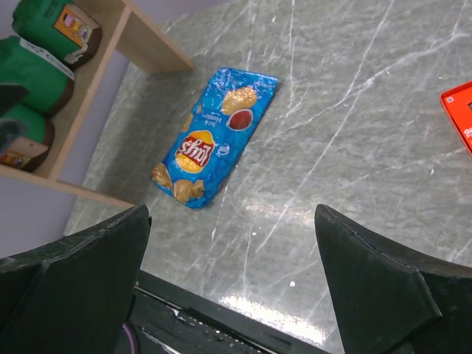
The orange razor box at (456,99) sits 42 centimetres from the gripper's fingertips.
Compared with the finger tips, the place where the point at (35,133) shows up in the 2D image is higher.
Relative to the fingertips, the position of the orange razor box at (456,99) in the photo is higher.
